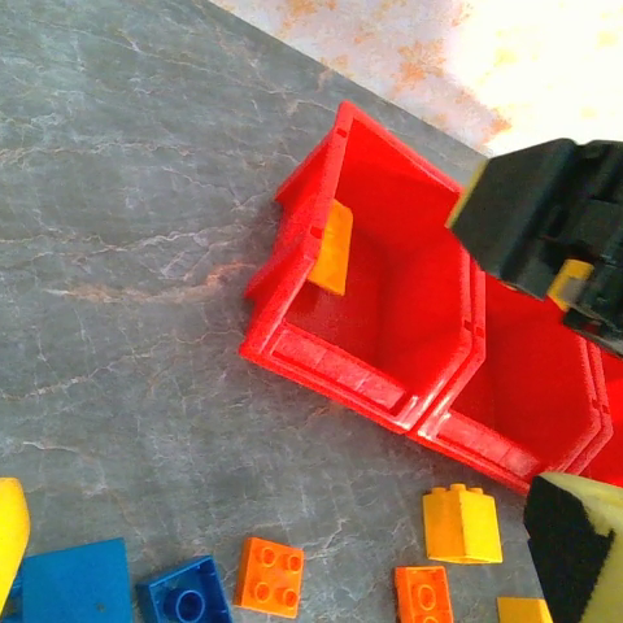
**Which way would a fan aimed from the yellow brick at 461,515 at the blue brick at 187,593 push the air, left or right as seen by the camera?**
left

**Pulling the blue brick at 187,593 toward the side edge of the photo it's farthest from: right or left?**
right

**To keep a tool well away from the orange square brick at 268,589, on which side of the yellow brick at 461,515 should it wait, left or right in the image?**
right

